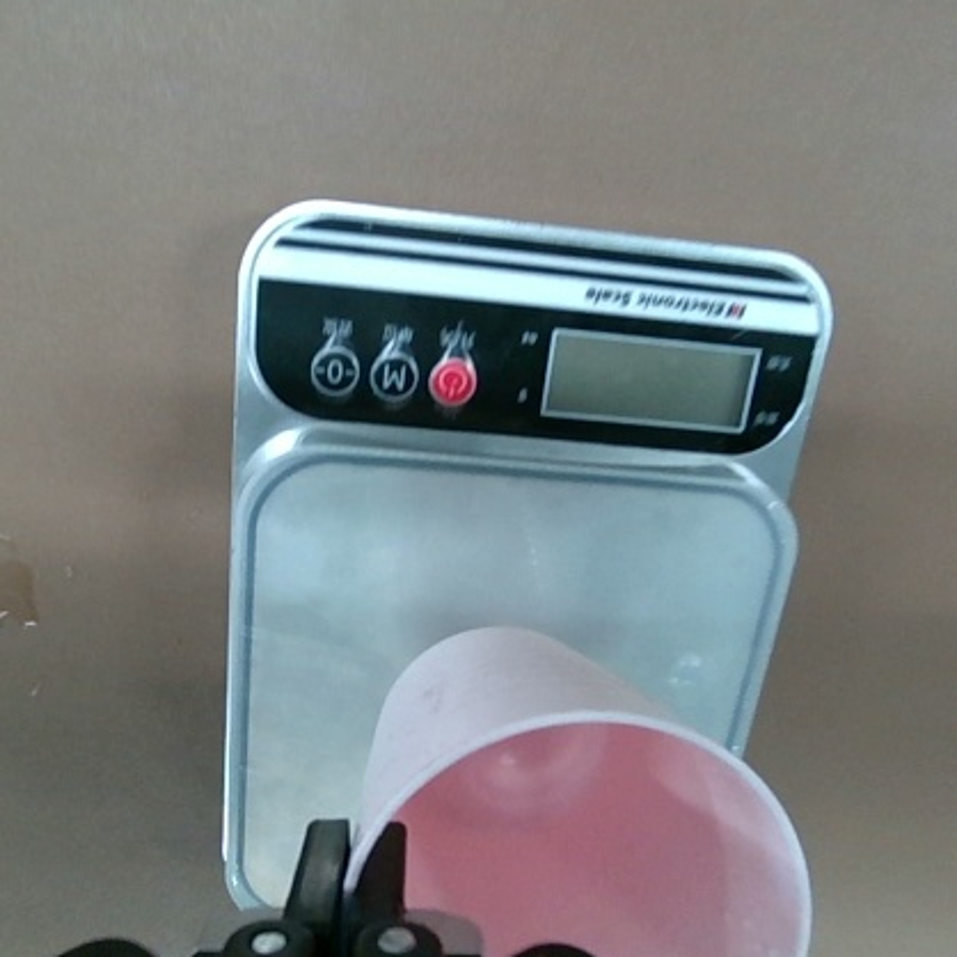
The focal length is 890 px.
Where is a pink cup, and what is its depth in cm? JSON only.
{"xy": [573, 818], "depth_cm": 22.4}
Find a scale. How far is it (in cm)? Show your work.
Pixel: (507, 422)
Opposite edges: (233, 552), (791, 569)
Span in the image = sqrt((791 - 233)^2 + (569 - 552)^2) = 558 px
Real span: about 14.2 cm
Depth = focal length * real span / span in the image = 890 * 14.2 / 558 = 22.6 cm
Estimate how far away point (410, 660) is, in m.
0.231
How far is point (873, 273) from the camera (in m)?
0.238
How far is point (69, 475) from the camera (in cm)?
24.1
